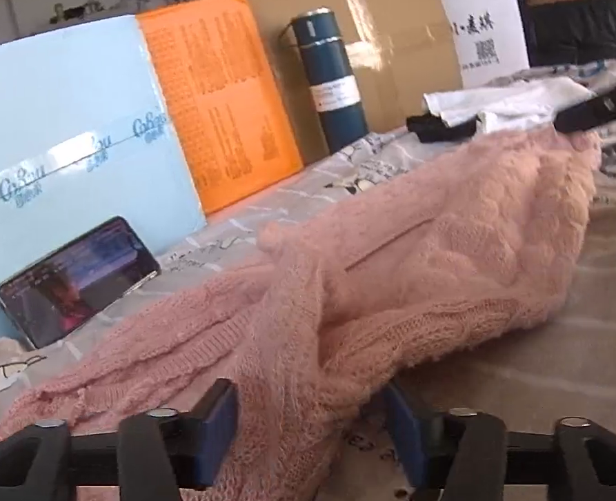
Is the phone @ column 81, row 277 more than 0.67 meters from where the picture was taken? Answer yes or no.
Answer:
No
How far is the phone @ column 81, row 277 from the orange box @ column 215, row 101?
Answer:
Close to 33 centimeters.
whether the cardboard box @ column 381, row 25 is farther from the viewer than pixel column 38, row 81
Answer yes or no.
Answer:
Yes
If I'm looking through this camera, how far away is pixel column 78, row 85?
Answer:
Somewhere near 49 centimeters.
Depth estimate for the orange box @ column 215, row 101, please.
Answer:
69 centimeters.
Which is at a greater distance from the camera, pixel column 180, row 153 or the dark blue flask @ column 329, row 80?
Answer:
That's the dark blue flask @ column 329, row 80.
